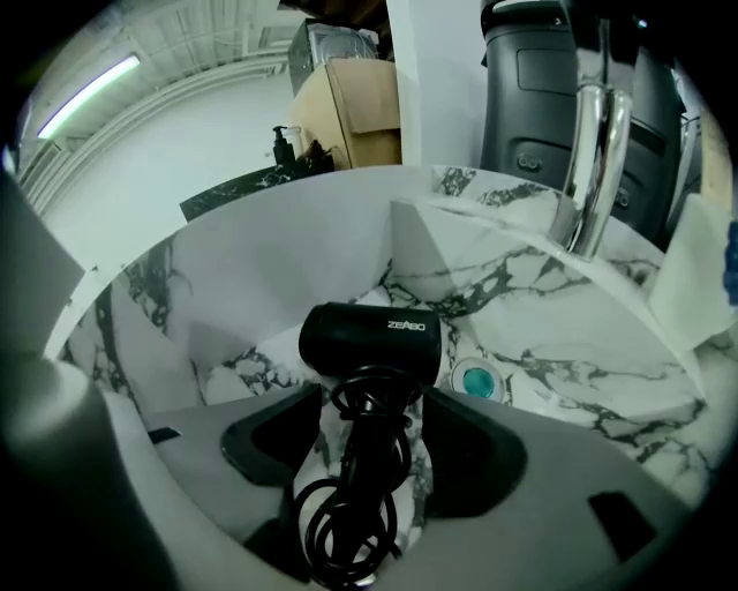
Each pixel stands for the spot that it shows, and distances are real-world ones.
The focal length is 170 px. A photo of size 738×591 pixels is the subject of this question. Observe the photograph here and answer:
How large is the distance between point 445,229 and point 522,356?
15.4cm

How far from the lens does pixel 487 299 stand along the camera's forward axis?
0.15 meters

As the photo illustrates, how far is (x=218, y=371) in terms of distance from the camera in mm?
176

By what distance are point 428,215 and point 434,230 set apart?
0.056 feet

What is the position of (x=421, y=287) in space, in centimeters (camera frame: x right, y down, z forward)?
(7.2, -1.5, 23.5)

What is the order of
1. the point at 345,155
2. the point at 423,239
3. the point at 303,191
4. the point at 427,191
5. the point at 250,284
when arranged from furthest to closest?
the point at 345,155 → the point at 427,191 → the point at 423,239 → the point at 250,284 → the point at 303,191

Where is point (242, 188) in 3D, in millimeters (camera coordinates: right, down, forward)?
(-377, -328, 396)

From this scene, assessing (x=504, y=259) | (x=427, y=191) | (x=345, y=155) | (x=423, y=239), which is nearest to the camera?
(x=504, y=259)

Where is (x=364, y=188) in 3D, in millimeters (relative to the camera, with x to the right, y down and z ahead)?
(-6, -125, 178)

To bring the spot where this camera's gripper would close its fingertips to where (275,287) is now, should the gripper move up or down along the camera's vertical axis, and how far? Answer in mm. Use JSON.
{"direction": "up", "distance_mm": 66}

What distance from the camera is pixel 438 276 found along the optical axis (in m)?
0.20

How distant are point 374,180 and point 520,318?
0.21 metres

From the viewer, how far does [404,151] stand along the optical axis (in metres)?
0.48

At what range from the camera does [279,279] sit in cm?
18.5

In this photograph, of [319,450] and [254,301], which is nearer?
[319,450]

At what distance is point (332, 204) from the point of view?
17.0cm

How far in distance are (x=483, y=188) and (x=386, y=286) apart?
0.20 m

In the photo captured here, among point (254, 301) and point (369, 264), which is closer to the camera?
point (254, 301)

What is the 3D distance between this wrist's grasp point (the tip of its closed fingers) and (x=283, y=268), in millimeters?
145

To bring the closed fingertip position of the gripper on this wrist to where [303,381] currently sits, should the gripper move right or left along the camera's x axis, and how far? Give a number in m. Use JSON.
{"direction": "left", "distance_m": 0.065}

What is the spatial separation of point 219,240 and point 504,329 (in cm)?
28.9

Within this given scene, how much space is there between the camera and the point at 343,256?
216 millimetres

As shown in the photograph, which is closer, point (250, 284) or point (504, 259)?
point (504, 259)

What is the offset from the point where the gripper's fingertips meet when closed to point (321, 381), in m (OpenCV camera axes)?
(-0.045, 0.035, 0.066)

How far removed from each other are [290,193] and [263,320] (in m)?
0.15

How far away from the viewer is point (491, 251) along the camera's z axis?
129 millimetres

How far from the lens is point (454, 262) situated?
169 millimetres
